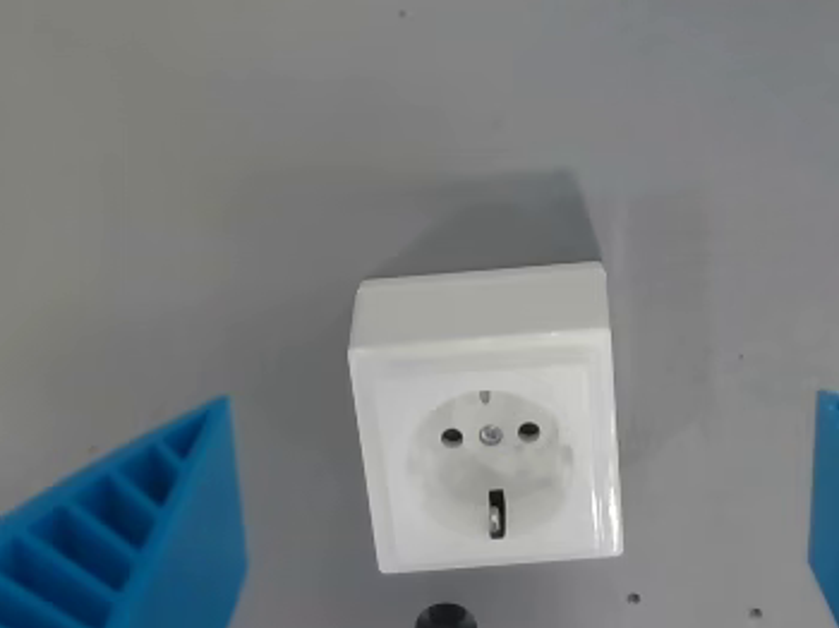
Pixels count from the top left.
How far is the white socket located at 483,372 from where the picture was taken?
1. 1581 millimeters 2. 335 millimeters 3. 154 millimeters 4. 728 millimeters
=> 2. 335 millimeters
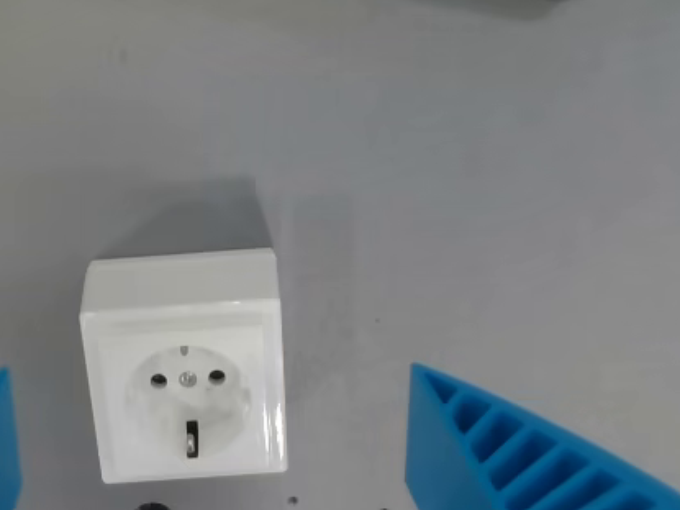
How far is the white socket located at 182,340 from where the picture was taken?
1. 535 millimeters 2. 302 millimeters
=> 2. 302 millimeters
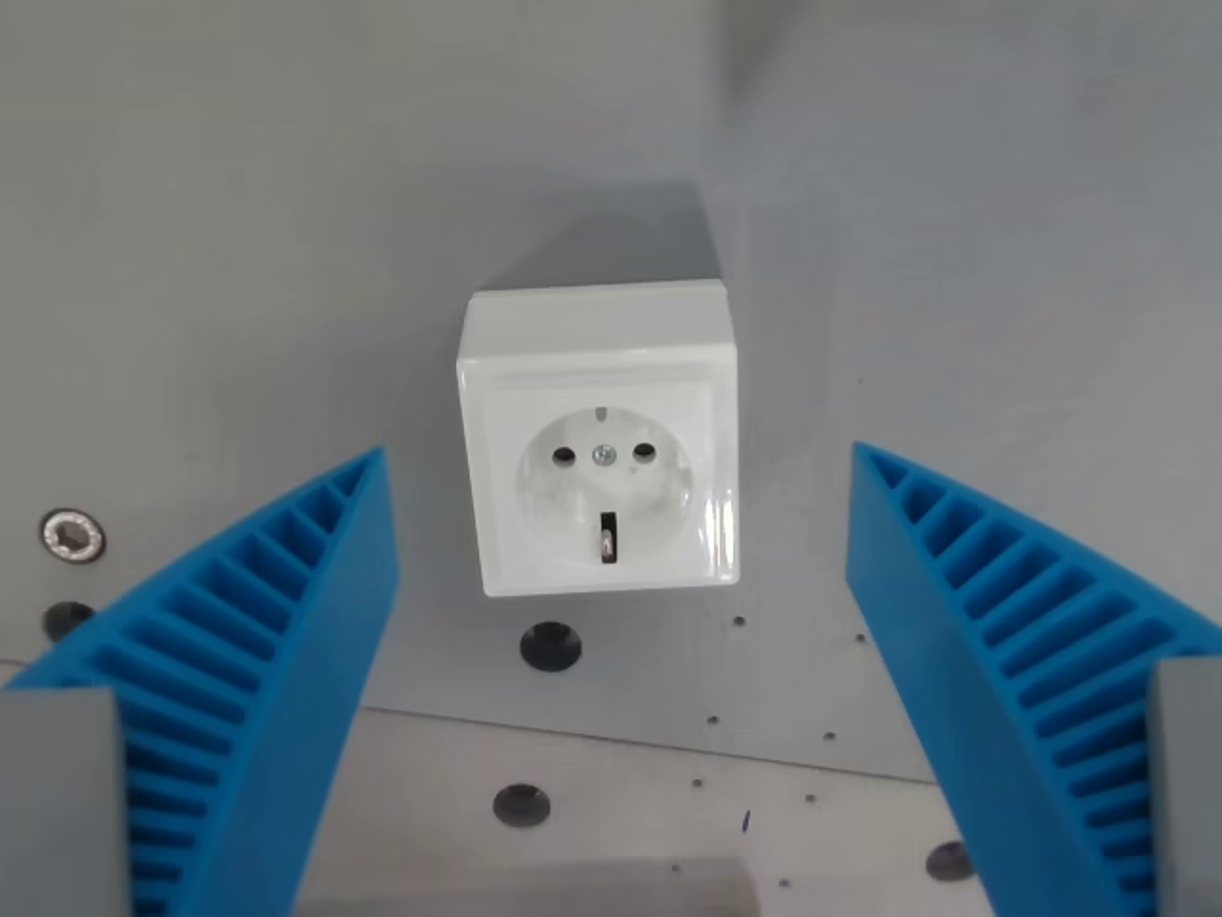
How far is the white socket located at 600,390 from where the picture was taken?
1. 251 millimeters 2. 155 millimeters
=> 1. 251 millimeters
